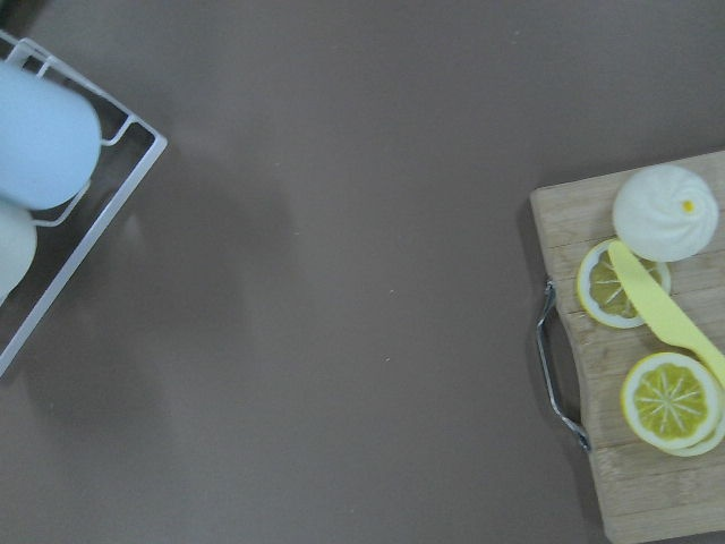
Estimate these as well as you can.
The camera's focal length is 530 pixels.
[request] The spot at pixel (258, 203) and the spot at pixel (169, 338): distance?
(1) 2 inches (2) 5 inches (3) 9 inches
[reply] (2) 5 inches
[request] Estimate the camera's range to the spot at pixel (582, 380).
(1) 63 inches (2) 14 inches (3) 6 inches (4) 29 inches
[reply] (2) 14 inches
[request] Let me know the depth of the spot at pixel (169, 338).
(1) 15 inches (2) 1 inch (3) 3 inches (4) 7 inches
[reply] (1) 15 inches
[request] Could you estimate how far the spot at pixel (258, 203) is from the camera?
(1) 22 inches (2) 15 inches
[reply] (2) 15 inches
